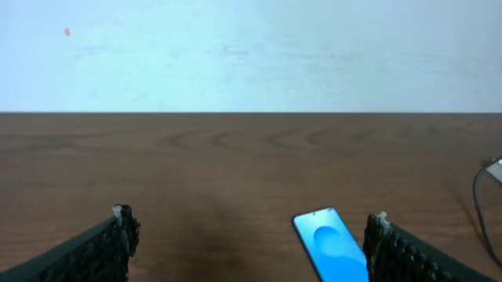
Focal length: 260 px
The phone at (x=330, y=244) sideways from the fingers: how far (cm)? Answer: right by 10.8 cm
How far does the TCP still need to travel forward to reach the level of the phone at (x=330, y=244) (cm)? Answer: 18.4 cm
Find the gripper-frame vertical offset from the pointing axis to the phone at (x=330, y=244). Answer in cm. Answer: down by 21.2 cm
